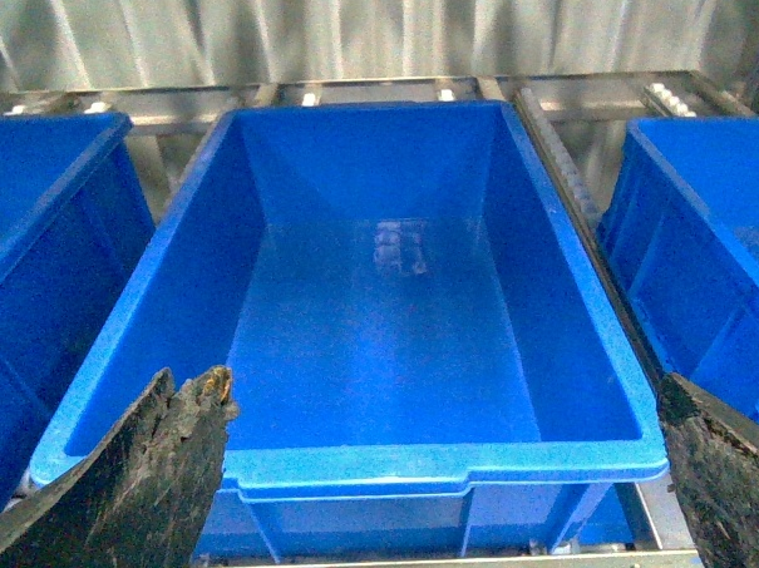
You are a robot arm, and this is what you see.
Operator: Find: distance between gripper tips and the box near (378,469).
Robot: My estimate: 7.1 inches.
